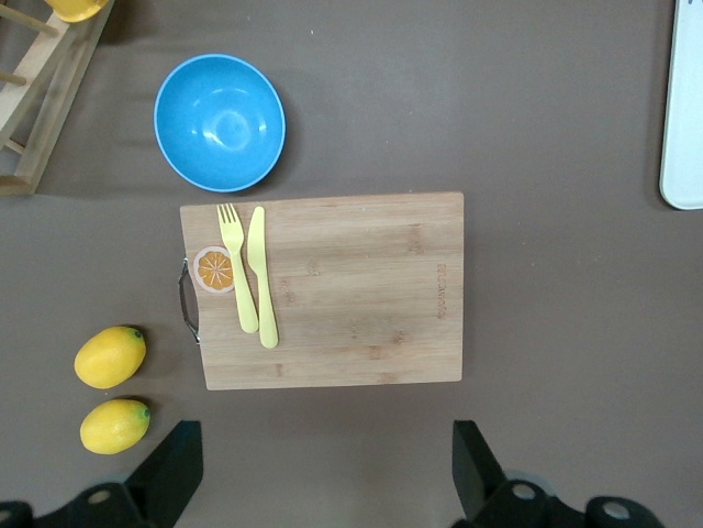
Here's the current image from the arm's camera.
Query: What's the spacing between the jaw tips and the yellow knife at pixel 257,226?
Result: I'd put it at 36.5 cm.
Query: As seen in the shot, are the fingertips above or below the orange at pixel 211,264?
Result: The fingertips appear below the orange at pixel 211,264 in the shot.
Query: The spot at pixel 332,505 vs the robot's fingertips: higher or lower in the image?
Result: The spot at pixel 332,505 is lower in the image.
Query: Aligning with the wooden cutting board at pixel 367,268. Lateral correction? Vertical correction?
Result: Correction is 2.4 cm right and 3.2 cm up.
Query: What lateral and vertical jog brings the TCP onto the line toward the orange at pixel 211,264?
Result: Roughly 16.1 cm left and 3.7 cm up.
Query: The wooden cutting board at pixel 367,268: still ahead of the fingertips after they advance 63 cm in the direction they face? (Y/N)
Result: N
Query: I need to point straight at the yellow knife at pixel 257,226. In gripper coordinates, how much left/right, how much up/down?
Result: Shift 10.4 cm left and 8.2 cm up.
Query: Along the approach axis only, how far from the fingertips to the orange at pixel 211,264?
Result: 34.6 cm from the fingertips.
